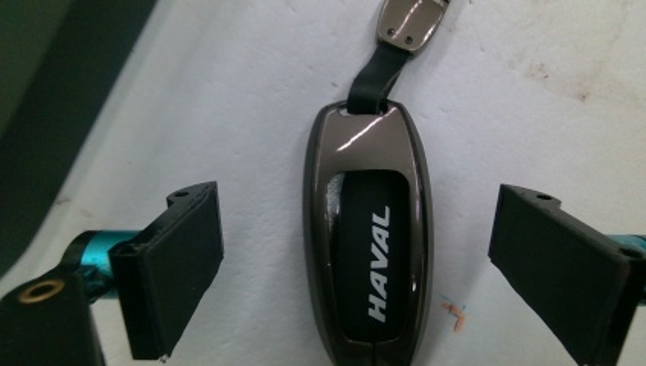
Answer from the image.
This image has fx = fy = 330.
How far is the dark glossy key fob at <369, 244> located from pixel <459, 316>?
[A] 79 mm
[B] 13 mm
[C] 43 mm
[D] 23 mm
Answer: [C] 43 mm
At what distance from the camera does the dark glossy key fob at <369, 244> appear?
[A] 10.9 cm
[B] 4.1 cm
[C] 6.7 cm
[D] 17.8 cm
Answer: [A] 10.9 cm
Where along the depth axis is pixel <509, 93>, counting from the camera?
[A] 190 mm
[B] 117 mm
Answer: [B] 117 mm
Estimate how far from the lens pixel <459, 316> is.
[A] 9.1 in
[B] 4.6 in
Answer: [B] 4.6 in
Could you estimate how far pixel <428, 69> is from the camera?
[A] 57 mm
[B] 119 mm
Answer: [B] 119 mm
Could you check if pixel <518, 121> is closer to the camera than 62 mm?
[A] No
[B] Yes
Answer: [A] No
